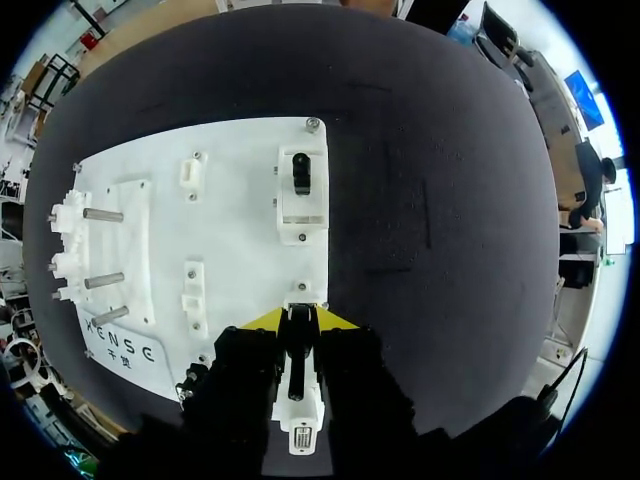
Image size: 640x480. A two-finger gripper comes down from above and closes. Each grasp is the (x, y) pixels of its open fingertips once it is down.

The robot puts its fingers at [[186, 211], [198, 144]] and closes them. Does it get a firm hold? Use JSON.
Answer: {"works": true}

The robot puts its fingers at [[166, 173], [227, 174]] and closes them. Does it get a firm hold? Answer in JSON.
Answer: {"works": true}

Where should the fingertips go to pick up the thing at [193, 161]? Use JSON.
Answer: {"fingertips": [[175, 180], [214, 177]]}

